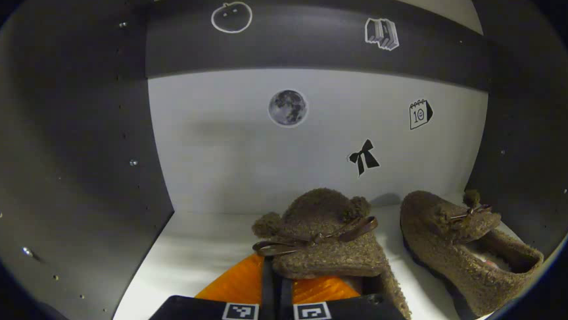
**Question:** How far away from the viewer does the fuzzy brown shoe located at (326, 241) sit?
Options: 0.117m | 0.026m | 0.055m | 0.012m
**Answer:** 0.117m

**Question:** whats closer to the camera the white shelf located at (184, 257) or the point at (397, 132)
Options: the white shelf located at (184, 257) | the point at (397, 132)
**Answer:** the white shelf located at (184, 257)

**Question:** Find the distance between the point at (292, 237) and the camera.
Options: 0.270m | 0.124m
**Answer:** 0.124m

**Question:** does the camera sit more than 0.5m from the point at (143, 154)
Options: No | Yes
**Answer:** No

**Question:** In this picture, how far from the camera is the point at (345, 145)?
Options: 0.235m | 0.158m
**Answer:** 0.235m

**Question:** If I'm looking through this camera, how far away is the point at (394, 154)?
Options: 0.243m | 0.439m
**Answer:** 0.243m

**Question:** distance from the fuzzy brown shoe located at (326, 241) to the white shelf located at (184, 257)?
Options: 0.344m | 0.172m | 0.043m | 0.086m
**Answer:** 0.172m

